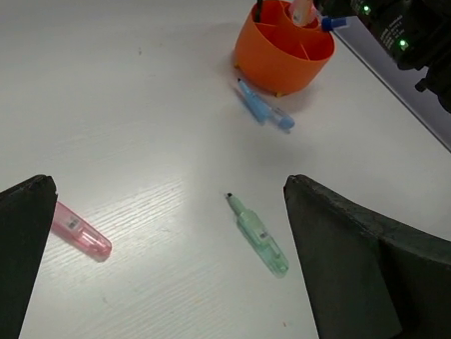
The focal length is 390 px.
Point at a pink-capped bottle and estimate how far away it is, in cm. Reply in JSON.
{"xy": [69, 225], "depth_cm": 41.1}
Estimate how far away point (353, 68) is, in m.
0.779
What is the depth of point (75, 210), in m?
0.435
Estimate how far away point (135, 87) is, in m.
0.568
